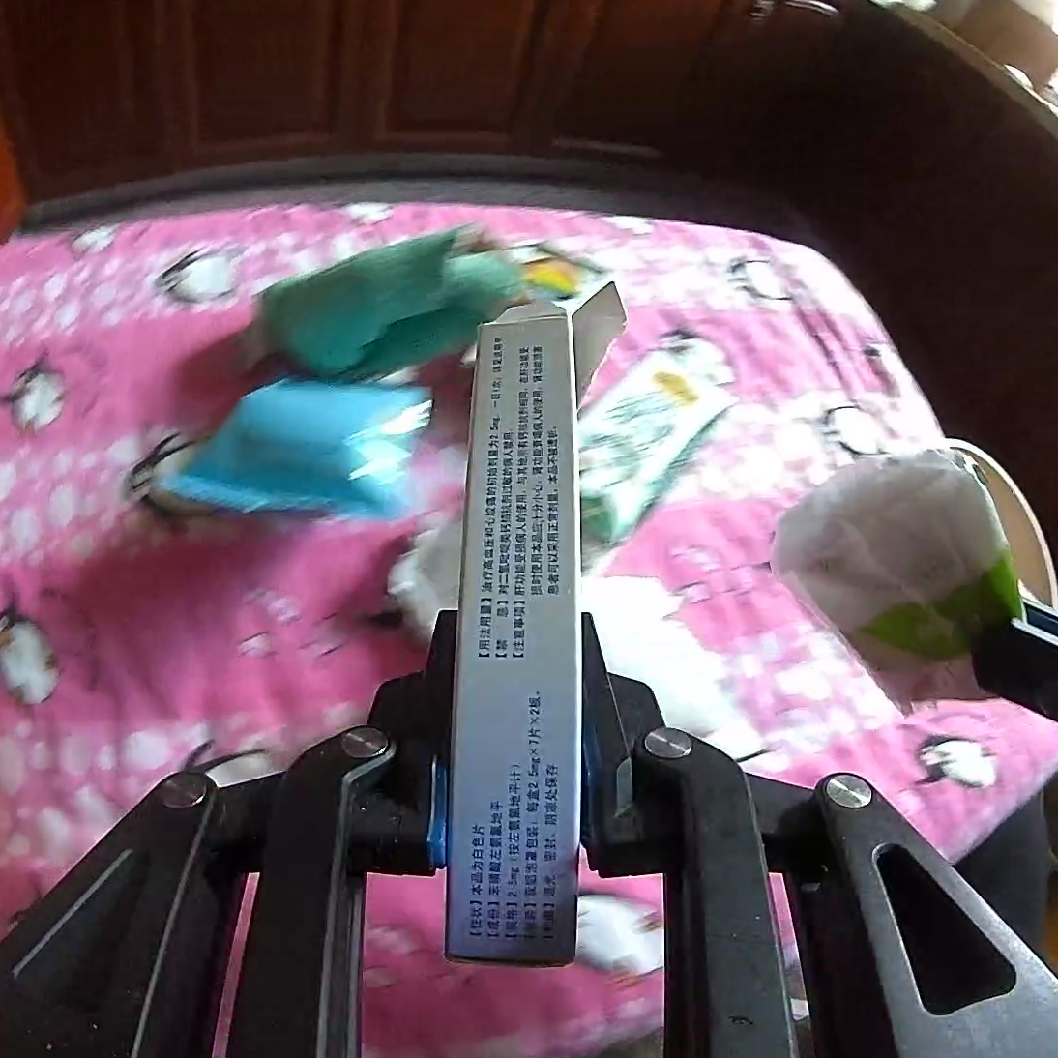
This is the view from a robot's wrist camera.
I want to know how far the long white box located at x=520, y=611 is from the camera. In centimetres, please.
8.7cm

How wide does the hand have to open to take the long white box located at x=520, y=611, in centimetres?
1.8cm

